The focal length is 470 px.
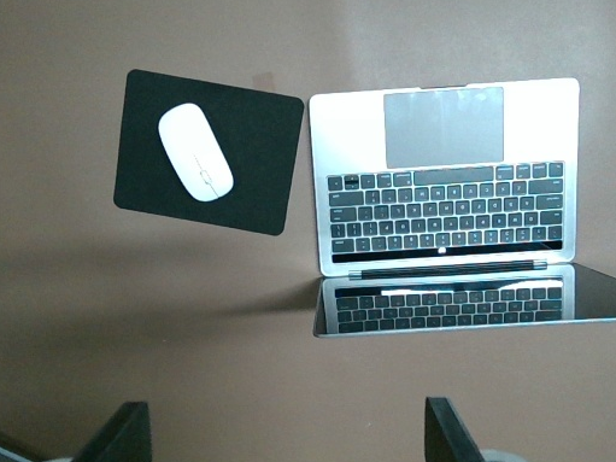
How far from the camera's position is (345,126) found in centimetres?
53.1

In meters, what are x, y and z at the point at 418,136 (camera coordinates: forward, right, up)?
(0.529, 0.127, 0.107)

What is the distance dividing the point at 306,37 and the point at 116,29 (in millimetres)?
216

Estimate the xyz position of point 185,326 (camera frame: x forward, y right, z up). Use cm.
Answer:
(58.2, -15.2, -11.8)

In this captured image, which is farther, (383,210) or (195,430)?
(195,430)

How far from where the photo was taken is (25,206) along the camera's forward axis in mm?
568

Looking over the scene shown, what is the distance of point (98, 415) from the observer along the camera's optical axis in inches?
23.87

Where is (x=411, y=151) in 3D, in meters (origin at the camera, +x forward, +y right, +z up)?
(0.532, 0.119, 0.091)

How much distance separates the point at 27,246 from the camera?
576 millimetres

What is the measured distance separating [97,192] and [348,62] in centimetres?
33.3

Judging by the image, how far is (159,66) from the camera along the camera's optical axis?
536 mm

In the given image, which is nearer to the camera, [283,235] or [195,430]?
[283,235]

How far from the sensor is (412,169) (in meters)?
0.535

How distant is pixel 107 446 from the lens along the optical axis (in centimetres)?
12.2

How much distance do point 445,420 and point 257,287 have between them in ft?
1.483

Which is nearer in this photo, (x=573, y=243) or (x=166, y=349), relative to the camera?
(x=573, y=243)

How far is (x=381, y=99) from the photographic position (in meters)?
0.526

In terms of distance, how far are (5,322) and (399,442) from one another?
1.714 feet

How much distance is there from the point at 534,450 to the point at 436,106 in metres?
0.452

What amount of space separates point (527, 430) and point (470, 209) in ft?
0.975

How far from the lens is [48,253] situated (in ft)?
1.890
